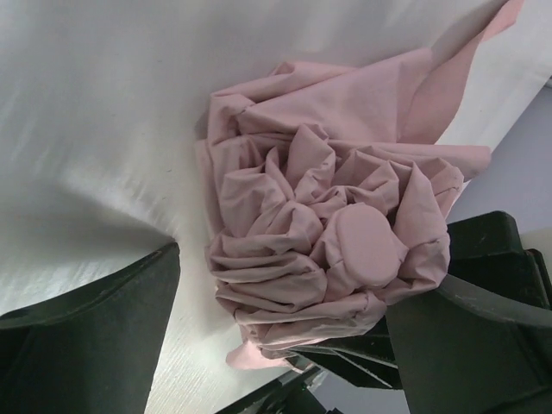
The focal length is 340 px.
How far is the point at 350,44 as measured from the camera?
0.505 feet

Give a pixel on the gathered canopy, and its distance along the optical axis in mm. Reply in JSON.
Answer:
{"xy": [293, 207], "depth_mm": 100}

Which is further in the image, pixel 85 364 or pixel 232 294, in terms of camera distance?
pixel 232 294

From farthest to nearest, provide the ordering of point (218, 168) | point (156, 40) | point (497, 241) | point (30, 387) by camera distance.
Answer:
point (497, 241) → point (218, 168) → point (156, 40) → point (30, 387)

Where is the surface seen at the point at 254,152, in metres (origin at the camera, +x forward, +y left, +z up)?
(0.120, 0.009, 0.020)

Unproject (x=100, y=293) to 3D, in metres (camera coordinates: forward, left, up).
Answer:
(0.089, 0.048, -0.023)

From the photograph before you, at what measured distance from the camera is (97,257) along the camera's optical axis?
0.121 meters

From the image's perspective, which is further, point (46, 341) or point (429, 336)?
point (429, 336)

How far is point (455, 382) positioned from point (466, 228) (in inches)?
4.18

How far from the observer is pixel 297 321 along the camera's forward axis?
0.108 metres

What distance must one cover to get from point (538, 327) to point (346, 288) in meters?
0.046

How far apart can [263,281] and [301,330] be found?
0.80 inches

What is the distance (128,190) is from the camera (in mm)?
114

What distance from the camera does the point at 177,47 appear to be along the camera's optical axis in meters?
0.098

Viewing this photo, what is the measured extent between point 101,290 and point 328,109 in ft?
0.337

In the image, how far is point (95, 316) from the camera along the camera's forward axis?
0.269 ft

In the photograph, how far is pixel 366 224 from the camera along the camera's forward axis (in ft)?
0.317

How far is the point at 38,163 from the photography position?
0.291 ft
